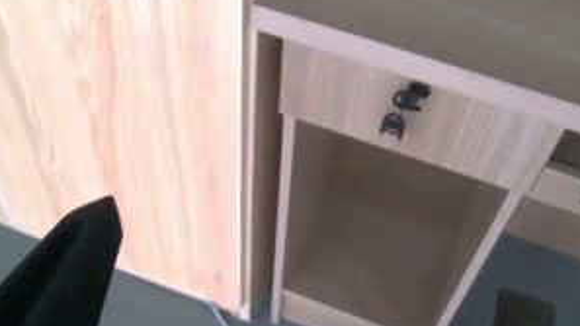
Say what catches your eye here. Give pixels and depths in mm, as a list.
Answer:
- open cubby (377,250): 1084 mm
- lock (414,102): 606 mm

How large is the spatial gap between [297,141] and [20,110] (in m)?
0.38

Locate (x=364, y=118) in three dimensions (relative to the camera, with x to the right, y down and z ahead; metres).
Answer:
(0.076, -0.044, 0.652)

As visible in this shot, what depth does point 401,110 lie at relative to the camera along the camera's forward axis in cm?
63.1

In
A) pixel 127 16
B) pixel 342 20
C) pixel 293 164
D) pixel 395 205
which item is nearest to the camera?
pixel 342 20

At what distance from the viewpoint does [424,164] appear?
115.6 centimetres

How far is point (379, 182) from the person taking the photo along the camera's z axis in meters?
1.17

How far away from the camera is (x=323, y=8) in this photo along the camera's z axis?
60.4 centimetres

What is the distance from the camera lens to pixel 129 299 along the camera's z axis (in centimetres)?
114.2

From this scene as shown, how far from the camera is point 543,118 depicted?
564 mm

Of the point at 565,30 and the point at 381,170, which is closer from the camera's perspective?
the point at 565,30

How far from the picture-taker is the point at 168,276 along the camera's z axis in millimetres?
1029

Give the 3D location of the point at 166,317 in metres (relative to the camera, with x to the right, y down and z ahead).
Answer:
(-0.222, 0.280, 1.124)

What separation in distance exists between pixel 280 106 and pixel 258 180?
144mm

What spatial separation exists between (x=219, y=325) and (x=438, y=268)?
40.0 centimetres

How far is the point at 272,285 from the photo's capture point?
3.559ft

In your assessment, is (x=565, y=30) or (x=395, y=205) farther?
(x=395, y=205)

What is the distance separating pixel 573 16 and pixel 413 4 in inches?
6.27
